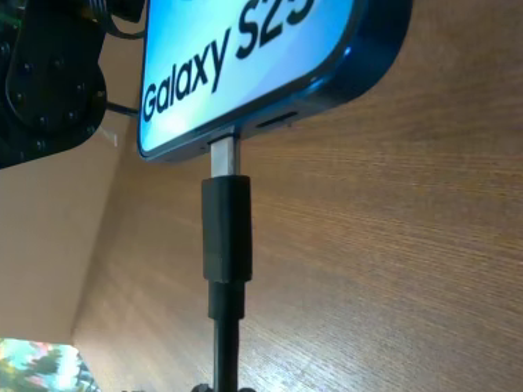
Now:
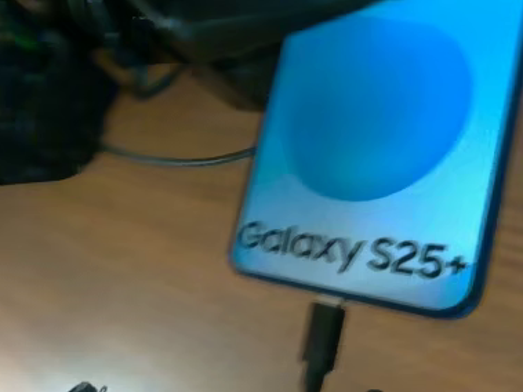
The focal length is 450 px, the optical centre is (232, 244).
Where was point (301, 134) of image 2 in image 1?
out of view
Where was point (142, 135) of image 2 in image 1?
hidden
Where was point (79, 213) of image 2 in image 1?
[193, 189]
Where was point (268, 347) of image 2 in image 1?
[379, 299]
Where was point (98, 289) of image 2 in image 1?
hidden
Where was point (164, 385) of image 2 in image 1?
[278, 353]
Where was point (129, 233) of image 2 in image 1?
hidden
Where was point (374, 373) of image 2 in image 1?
[519, 318]
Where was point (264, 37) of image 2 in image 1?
out of view
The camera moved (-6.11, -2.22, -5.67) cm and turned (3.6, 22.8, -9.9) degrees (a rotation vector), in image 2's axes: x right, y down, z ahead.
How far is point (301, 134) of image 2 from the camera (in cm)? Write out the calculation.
Match in image 1: out of view, so can't triangulate
Estimated depth ~ 14.4 cm
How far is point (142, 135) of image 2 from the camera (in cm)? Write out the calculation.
Match in image 1: hidden, so can't triangulate
Estimated depth ~ 55.8 cm
